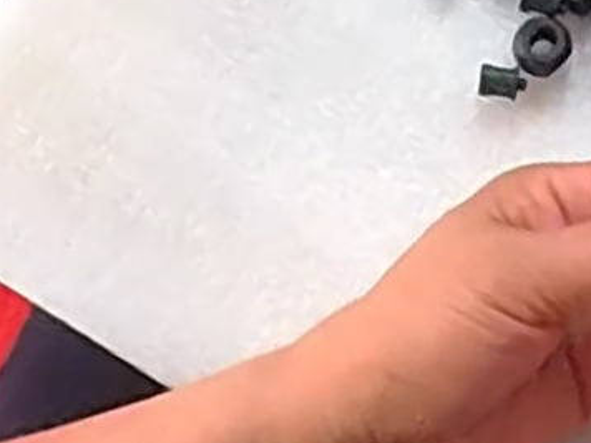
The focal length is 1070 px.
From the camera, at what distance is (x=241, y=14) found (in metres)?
0.344

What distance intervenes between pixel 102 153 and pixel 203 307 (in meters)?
0.056

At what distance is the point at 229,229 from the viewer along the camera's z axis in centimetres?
33.7

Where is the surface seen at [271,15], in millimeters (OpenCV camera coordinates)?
(-7, -64, 344)

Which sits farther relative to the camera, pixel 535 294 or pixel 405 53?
pixel 405 53

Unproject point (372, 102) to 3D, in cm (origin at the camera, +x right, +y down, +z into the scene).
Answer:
(2.4, -3.7, 33.7)

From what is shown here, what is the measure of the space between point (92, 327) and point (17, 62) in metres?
0.082

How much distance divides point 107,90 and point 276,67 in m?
0.051

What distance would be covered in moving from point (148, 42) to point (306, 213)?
7.1cm

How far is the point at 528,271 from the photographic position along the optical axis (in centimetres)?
25.6

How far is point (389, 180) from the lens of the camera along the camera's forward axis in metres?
0.334

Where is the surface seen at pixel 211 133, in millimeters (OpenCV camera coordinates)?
(-25, -27, 340)

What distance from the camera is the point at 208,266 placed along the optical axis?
0.337 metres

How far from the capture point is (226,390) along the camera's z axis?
0.293 m

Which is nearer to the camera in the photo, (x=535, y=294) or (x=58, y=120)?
(x=535, y=294)

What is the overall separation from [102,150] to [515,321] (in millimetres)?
147

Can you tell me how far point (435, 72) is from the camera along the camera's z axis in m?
0.336

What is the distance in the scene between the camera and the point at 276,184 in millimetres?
336

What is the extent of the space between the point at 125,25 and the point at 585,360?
0.172 metres

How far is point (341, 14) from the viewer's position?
1.126ft
